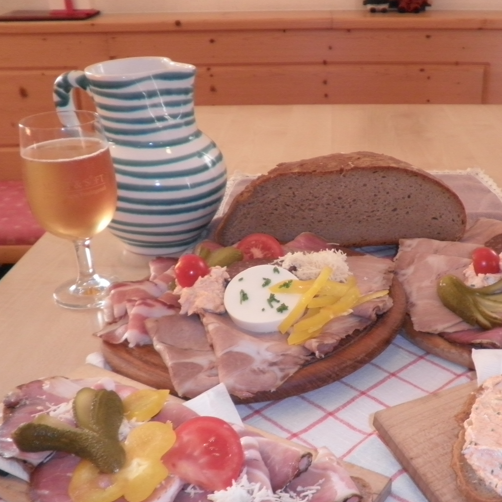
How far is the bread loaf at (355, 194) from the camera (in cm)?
87.3
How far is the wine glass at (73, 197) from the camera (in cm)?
66.3
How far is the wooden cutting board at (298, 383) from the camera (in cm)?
66.9
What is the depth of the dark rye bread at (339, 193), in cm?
87.3
